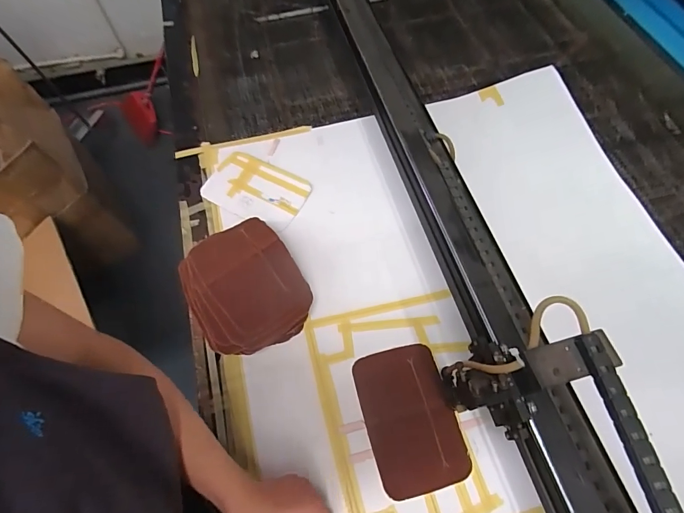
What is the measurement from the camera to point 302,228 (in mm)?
701

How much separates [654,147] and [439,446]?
734 millimetres

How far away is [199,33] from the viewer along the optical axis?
906mm

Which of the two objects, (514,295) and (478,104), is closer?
(514,295)

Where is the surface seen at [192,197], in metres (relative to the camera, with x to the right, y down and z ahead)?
(-0.286, -0.113, 0.734)

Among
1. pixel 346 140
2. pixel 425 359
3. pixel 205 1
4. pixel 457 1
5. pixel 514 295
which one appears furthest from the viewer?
pixel 457 1

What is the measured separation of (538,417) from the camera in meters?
0.411

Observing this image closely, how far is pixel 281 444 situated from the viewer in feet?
1.810

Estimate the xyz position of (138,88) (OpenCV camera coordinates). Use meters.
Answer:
(-0.897, -0.741, 1.684)

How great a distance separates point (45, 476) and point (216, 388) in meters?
0.351

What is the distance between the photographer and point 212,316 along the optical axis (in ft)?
1.868

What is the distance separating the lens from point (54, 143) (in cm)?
122.1

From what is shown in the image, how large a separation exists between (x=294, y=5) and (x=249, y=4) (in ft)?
0.431

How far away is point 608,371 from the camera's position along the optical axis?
37.2 centimetres

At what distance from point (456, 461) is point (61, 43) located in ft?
6.512

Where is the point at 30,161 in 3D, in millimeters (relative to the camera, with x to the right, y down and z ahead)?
(-797, -244, 979)

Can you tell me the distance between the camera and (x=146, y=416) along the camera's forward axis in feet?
1.103

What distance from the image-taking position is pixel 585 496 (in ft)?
1.258

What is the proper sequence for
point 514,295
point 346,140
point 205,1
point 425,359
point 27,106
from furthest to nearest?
point 27,106, point 205,1, point 346,140, point 425,359, point 514,295

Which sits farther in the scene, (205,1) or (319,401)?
(205,1)

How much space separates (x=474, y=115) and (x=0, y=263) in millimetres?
837

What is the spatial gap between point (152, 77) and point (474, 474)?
6.123 feet

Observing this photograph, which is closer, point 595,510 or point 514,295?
point 595,510
